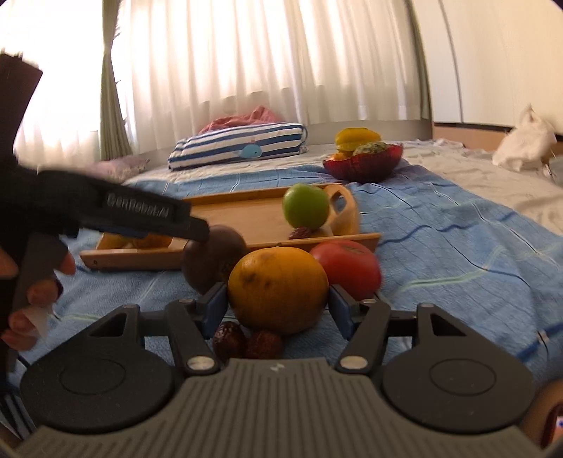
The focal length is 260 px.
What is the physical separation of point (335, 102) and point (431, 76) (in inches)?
27.67

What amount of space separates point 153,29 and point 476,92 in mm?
2185

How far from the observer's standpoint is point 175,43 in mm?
1487

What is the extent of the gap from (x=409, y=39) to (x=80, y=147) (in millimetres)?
2435

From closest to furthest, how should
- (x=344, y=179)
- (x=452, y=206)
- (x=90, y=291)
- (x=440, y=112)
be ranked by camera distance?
(x=90, y=291) → (x=452, y=206) → (x=344, y=179) → (x=440, y=112)

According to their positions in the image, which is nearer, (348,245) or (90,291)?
(348,245)

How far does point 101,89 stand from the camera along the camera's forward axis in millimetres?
1409

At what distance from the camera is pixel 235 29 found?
1470mm

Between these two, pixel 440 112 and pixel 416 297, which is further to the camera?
pixel 440 112

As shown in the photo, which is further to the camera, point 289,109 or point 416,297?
point 289,109

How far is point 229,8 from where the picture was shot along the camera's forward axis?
140.1cm

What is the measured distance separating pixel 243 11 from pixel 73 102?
1.348 meters

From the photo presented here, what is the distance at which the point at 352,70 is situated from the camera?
5.060 feet

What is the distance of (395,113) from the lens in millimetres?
1618

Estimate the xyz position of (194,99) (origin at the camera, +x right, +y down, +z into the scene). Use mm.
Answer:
(-598, -887, 1653)

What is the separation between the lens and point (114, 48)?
4.711 ft

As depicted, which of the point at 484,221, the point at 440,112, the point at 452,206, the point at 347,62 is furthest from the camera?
the point at 347,62

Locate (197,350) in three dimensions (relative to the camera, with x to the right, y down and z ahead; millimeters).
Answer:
(-21, 33, 61)

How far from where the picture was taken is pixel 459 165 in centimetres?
65.5

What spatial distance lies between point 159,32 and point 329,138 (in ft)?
5.082

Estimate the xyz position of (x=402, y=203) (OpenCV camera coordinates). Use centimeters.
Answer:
(19.0, -3.2, 37.0)

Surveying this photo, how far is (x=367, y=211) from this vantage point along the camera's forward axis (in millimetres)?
392
